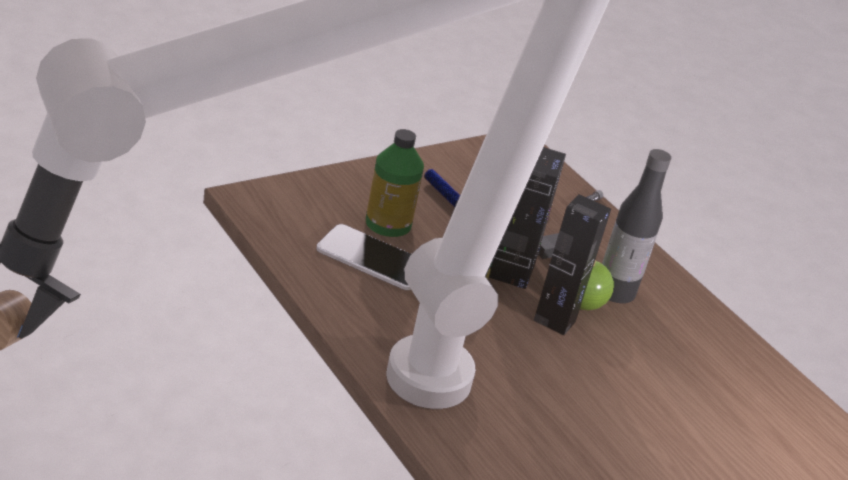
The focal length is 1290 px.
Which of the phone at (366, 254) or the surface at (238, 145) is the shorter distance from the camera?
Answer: The phone at (366, 254) is closest.
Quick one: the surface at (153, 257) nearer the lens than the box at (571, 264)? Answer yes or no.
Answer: No
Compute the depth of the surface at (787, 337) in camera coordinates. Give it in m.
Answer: 3.32 metres or so.
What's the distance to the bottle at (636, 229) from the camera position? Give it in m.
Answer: The camera is 1.75 metres from the bottle at (636, 229).
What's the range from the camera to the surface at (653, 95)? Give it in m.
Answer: It's about 4.28 metres away.
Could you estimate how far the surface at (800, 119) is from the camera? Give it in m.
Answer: Its depth is about 4.32 metres.
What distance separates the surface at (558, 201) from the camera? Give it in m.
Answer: Maybe 2.01 metres.
